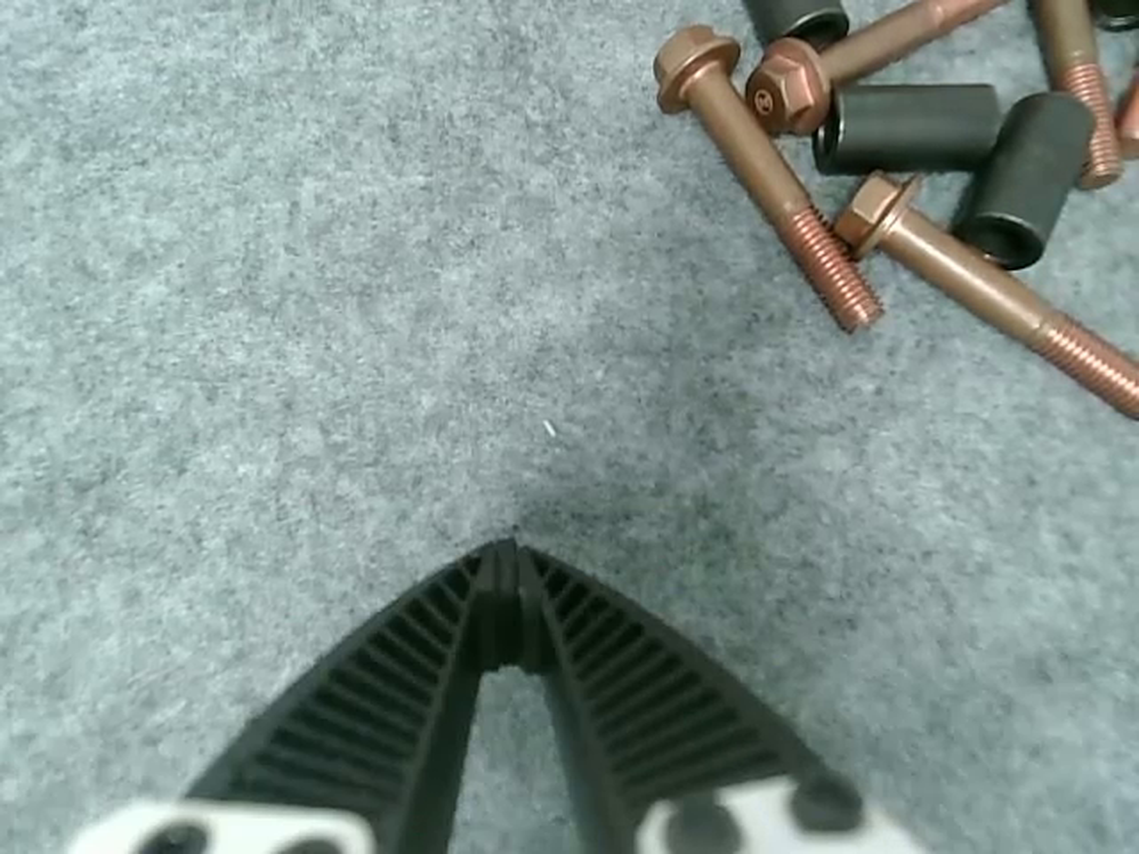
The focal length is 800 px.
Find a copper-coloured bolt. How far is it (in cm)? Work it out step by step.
Location: (694, 63)
Edge pixels: (676, 34), (820, 298)
Size in the image = √((820 - 676)² + (298 - 34)²) = 301 px
True size ≈ 6.6 cm
Distance from the camera = focal length · true size / size in the image = 800 · 6.6 / 301 = 17.5 cm
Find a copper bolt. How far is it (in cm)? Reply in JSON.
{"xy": [880, 217], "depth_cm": 16.3}
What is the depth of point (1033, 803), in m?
0.145
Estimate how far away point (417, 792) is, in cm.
8.1
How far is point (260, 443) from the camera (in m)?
0.163
